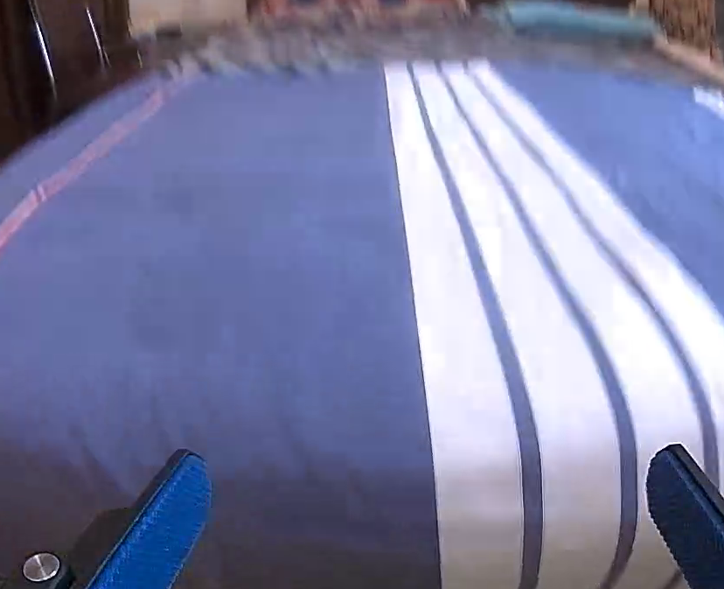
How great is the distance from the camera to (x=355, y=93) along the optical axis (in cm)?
78.3

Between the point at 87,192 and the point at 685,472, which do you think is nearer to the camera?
the point at 685,472

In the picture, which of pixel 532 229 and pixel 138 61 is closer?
pixel 532 229

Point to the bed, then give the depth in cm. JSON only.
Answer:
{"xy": [222, 306], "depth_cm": 34.0}

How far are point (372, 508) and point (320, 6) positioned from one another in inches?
62.14

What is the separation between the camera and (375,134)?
613 mm

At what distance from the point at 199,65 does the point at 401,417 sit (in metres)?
1.045

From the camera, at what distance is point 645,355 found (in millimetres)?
277

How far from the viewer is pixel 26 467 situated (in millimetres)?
248

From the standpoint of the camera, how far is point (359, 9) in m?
1.469

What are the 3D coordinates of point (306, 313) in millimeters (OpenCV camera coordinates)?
(-34, 12, 331)

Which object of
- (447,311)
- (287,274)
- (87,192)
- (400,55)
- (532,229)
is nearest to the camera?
(447,311)

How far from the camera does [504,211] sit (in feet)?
1.438

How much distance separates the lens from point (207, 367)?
0.296 m

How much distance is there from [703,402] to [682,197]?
29.3 cm

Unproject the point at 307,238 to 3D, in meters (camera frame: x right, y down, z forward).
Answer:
(-0.042, -0.043, 0.410)

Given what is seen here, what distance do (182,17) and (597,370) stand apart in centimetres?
216.4

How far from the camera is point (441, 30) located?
1389 mm
